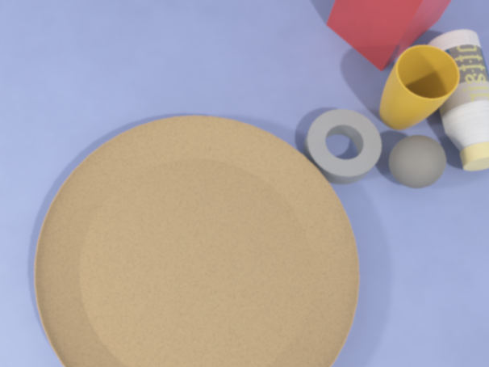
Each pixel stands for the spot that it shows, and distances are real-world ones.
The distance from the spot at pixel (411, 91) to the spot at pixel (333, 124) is 0.080 m.
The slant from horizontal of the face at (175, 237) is 0°.
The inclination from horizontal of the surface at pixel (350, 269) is 39°.
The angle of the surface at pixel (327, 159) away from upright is 90°.
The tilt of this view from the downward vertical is 21°.
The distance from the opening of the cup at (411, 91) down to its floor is 0.068 m.
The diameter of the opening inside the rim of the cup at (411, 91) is 0.046 m.
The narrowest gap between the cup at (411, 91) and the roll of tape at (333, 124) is 0.014 m.
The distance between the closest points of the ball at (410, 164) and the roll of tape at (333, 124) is 0.008 m.
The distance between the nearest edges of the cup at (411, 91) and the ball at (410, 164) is 0.012 m.
